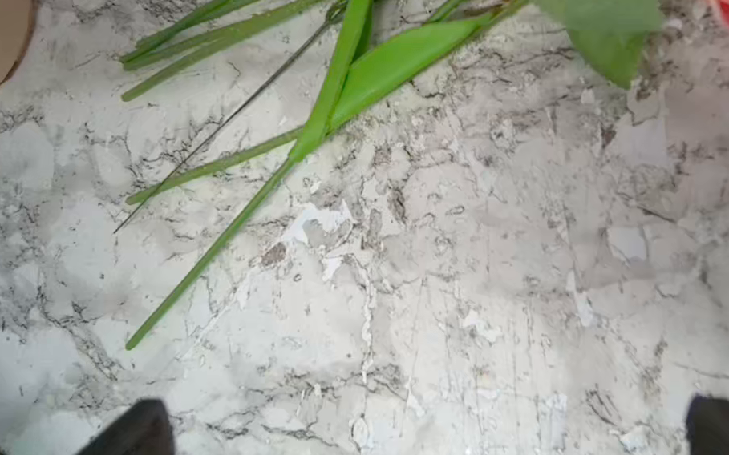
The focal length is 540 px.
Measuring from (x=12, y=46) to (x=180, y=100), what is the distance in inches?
8.47

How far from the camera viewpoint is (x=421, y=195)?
25.0cm

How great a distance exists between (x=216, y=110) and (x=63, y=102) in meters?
0.17

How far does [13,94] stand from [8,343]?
191mm

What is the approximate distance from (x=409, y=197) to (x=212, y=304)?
136 mm

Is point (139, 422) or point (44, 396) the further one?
point (44, 396)

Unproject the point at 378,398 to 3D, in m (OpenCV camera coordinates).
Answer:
(0.008, 0.069, 0.258)

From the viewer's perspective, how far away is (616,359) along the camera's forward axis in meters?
0.20

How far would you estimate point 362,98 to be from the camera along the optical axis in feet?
0.82

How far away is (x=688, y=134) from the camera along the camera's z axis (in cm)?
18.6

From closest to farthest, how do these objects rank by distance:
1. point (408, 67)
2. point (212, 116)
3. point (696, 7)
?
point (696, 7) → point (408, 67) → point (212, 116)

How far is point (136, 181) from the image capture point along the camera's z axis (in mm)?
372

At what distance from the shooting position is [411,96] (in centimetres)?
25.6

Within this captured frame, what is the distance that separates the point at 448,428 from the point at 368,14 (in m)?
0.18

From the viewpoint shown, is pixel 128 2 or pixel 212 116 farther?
pixel 128 2

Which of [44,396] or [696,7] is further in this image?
[44,396]

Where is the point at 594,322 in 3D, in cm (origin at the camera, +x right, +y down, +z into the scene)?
(8.8, 3.3, 20.5)

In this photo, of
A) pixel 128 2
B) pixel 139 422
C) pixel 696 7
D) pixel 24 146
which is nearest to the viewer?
pixel 139 422

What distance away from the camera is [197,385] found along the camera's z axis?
32.5cm

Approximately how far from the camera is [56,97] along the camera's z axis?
0.44 m

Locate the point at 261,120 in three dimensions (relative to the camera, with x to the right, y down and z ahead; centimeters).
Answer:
(-5.8, -5.9, 31.1)

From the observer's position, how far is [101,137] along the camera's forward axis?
39.9 cm

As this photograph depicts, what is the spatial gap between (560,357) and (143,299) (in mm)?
256
